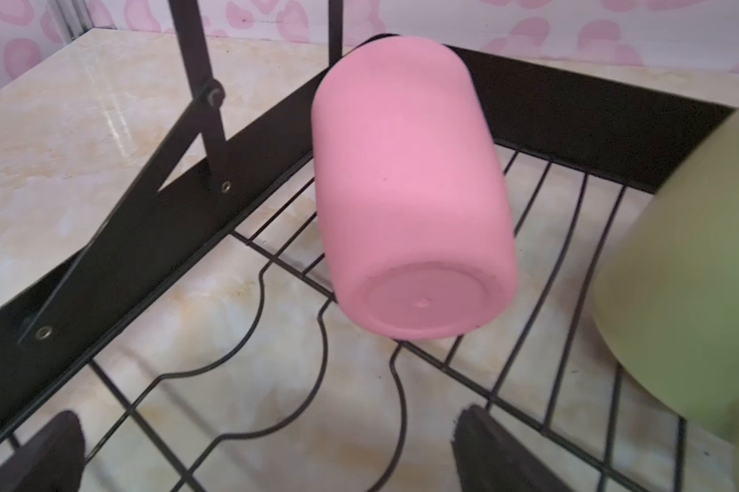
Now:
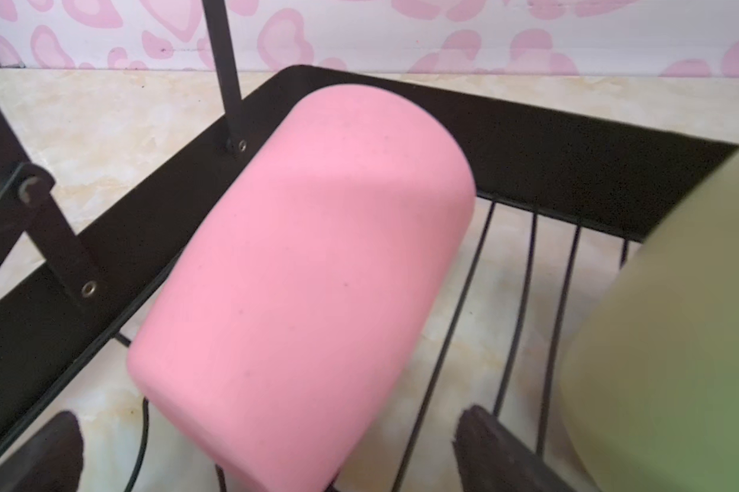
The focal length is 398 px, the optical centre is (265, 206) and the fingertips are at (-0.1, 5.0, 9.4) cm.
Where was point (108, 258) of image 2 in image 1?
[240, 167]
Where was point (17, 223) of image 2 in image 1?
[201, 121]
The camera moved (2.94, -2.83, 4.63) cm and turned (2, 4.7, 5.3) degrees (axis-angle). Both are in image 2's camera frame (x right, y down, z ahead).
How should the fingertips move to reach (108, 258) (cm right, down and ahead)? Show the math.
Match in image 1: (240, 167)
Lens distortion: small
Without the rotation = (240, 167) rotated by (-2, -4.7, -5.3) degrees = (204, 185)
Parallax in x = 204 - 108 = 96 px
Pixels from centre = 204 - 265 = -61 px
Depth = (focal length * move right - pixels from centre * move ahead) / parallax = (398 * 2.94 - (-61) * 4.63) / 96 = (1170.12 - (-282.43)) / 96 = 1452.55 / 96 = 15.1 cm
Right of the camera = (x - centre x) * depth / focal length = (108 - 265) * 15.1 / 398 = -6.0 cm
Down from the camera = (y - centre y) * depth / focal length = (258 - 206) * 15.1 / 398 = 2.0 cm
From the fingertips = (right, down, depth) - fingertips = (-6.0, 2.0, 15.1) - (-0.1, 5.0, 9.4) = (-5.9, -3.0, 5.7) cm
If I closed now, would that point be between the fingertips? no
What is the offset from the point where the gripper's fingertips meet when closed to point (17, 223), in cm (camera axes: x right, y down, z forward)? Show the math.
Match in image 1: (201, 121)
Lens distortion: small
Without the rotation = (201, 121) rotated by (-2, -4.7, -5.3) degrees = (160, 142)
Parallax in x = 160 - 17 = 143 px
Pixels from centre = 160 - 265 = -105 px
Depth = (focal length * move right - pixels from centre * move ahead) / parallax = (398 * 2.94 - (-105) * 4.63) / 143 = (1170.12 - (-486.15)) / 143 = 1656.27 / 143 = 11.6 cm
Right of the camera = (x - centre x) * depth / focal length = (17 - 265) * 11.6 / 398 = -7.2 cm
Down from the camera = (y - centre y) * depth / focal length = (223 - 206) * 11.6 / 398 = 0.5 cm
From the fingertips = (right, down, depth) - fingertips = (-7.2, 0.5, 11.6) - (-0.1, 5.0, 9.4) = (-7.1, -4.5, 2.2) cm
If I closed now, would that point be between the fingertips? no
